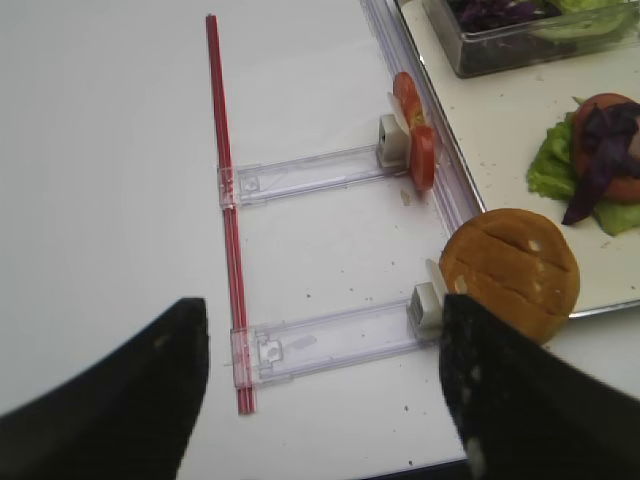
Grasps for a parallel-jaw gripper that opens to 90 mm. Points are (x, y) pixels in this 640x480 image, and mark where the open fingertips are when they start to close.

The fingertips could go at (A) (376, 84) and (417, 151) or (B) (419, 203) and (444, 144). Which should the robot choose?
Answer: B

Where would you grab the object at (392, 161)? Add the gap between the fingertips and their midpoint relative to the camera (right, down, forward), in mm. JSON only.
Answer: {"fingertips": [[370, 145], [439, 134]], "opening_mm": 53, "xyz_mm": [64, -58, 372]}

